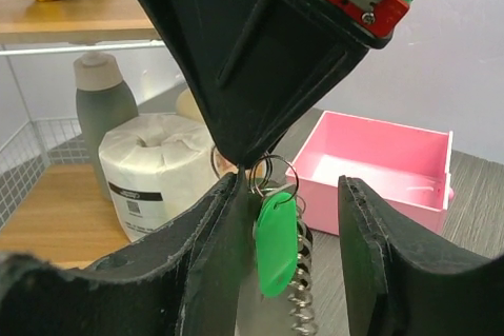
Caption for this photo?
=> Black grippers around a key ring
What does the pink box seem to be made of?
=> Plastic
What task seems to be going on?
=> Handling a ring of keys
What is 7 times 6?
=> Seven times six is 42.
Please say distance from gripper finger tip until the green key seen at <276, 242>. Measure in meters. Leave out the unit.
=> 0.021
